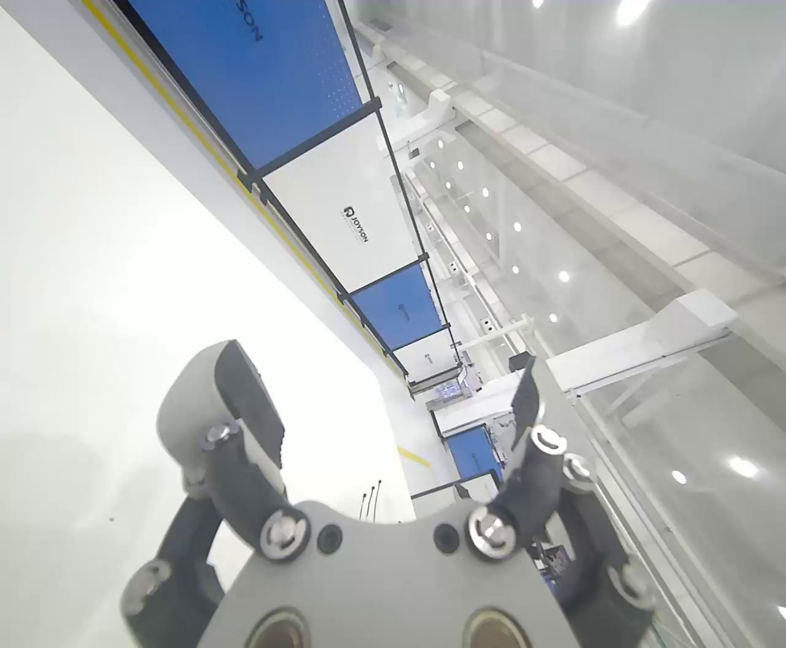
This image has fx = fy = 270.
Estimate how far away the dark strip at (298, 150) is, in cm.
154.7
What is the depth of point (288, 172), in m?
1.614
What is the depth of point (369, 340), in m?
2.790
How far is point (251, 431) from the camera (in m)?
0.087
